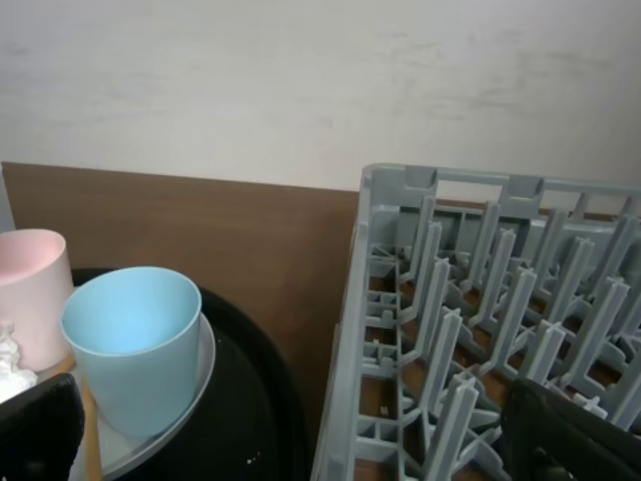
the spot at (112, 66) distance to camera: 581 millimetres
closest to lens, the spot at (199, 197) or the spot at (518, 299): The spot at (518, 299)
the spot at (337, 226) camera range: 537 millimetres
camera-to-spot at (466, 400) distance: 198 millimetres
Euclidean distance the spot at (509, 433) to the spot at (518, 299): 225 millimetres
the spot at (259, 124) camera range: 600 millimetres
